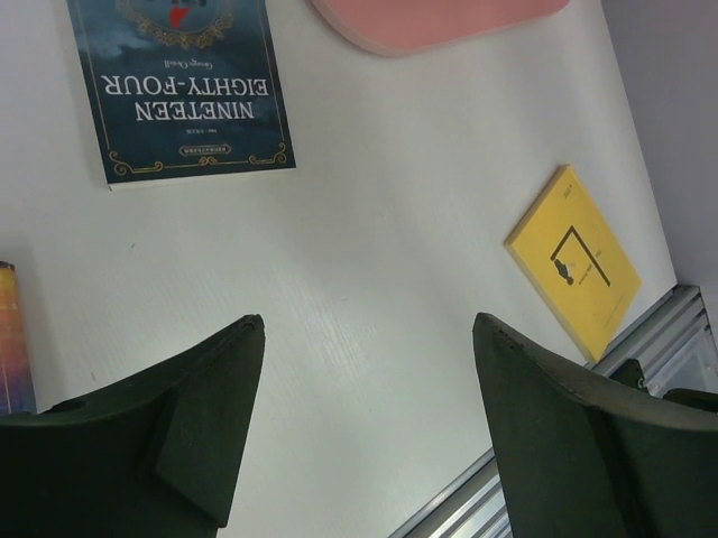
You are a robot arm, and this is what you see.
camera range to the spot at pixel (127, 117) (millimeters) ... 314
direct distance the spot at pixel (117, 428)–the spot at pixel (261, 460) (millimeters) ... 344
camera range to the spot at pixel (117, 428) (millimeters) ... 64
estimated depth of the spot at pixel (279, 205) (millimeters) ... 386
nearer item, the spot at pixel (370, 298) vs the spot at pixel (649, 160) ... spot at pixel (370, 298)
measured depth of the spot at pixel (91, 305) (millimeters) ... 318
